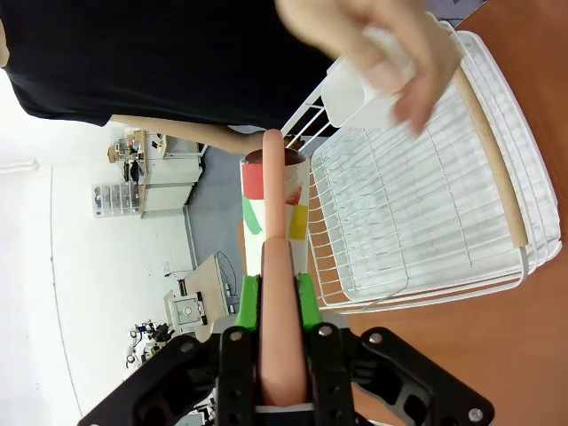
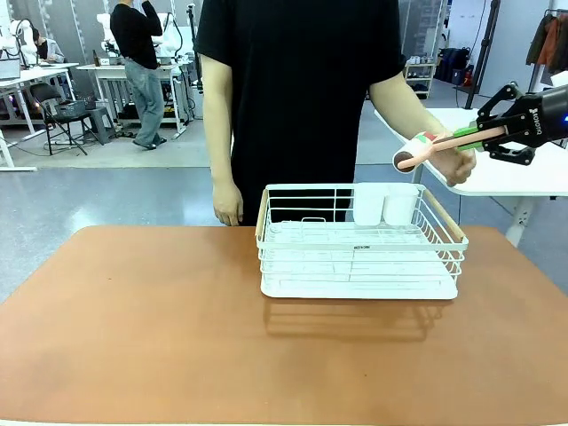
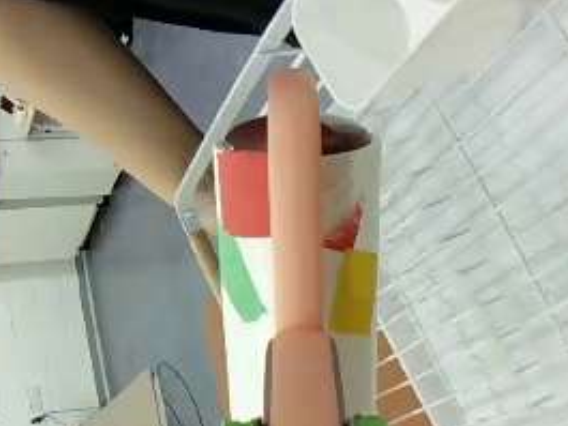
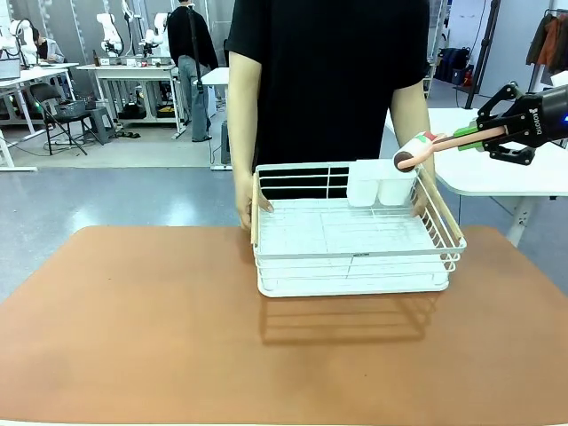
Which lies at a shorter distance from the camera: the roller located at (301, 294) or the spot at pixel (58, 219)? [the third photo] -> the roller located at (301, 294)
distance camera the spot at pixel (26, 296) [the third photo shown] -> approximately 5.636 metres
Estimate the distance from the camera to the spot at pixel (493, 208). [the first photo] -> approximately 0.355 metres
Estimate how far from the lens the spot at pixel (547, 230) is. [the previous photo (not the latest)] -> approximately 0.534 metres
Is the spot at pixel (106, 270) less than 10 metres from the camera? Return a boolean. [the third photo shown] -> true
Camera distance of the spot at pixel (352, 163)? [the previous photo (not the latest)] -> approximately 0.197 metres
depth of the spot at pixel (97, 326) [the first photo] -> approximately 4.446 metres
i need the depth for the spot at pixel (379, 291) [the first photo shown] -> approximately 0.555 metres
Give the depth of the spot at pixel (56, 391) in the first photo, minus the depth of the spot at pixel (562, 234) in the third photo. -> 3.180 metres
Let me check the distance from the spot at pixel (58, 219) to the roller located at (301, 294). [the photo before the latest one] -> approximately 5.566 metres
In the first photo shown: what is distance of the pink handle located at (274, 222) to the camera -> approximately 0.174 metres
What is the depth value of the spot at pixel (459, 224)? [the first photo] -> approximately 0.403 metres
